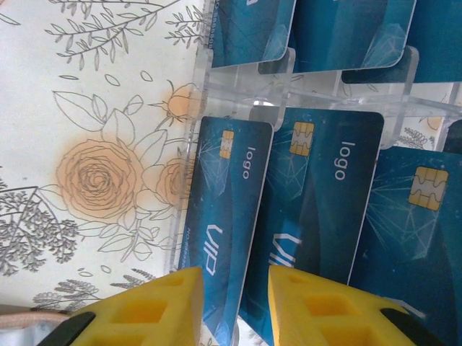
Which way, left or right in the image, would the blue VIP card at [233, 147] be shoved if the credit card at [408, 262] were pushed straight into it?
left
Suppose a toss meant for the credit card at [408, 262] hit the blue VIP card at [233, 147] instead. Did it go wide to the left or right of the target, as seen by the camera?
left
